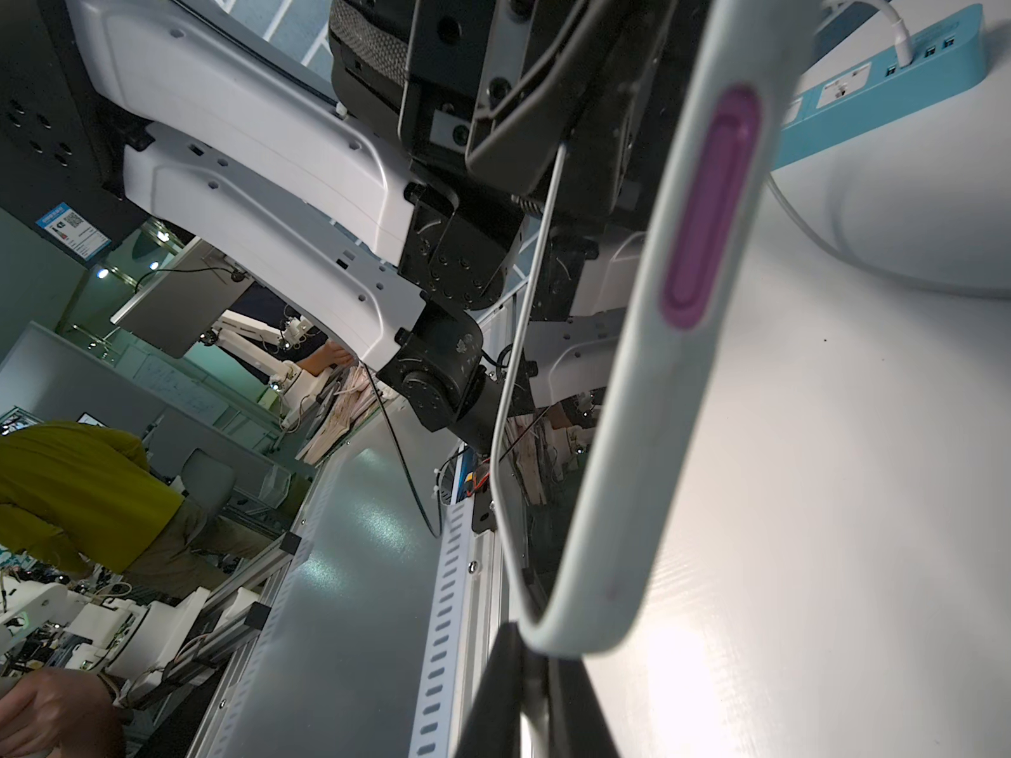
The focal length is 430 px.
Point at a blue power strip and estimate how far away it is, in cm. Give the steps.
Location: (879, 91)
Endpoints: (865, 61), (895, 119)
Apparent span = sqrt((895 - 865)**2 + (119 - 61)**2) = 65 px
Real span ~ 4.8 cm
Distance from the camera = focal length * real span / apparent span = 430 * 4.8 / 65 = 31.8 cm
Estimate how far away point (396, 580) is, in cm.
42.3
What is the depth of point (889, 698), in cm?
15.7
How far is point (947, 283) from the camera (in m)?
0.228
